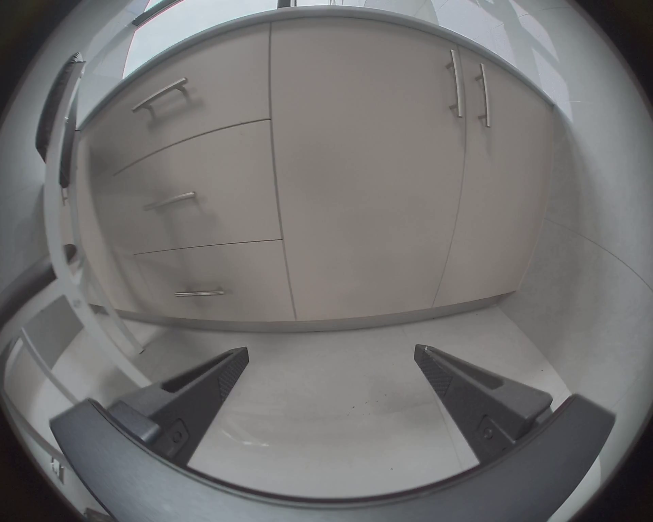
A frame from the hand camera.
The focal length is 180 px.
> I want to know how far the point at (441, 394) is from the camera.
6.0 cm
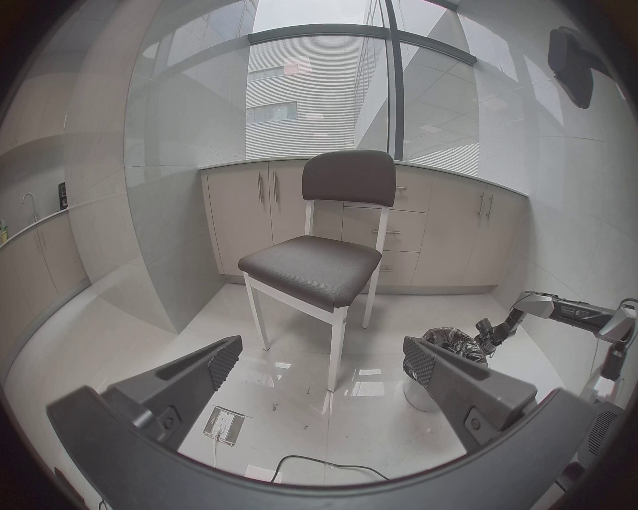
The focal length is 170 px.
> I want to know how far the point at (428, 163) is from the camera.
105.6 cm
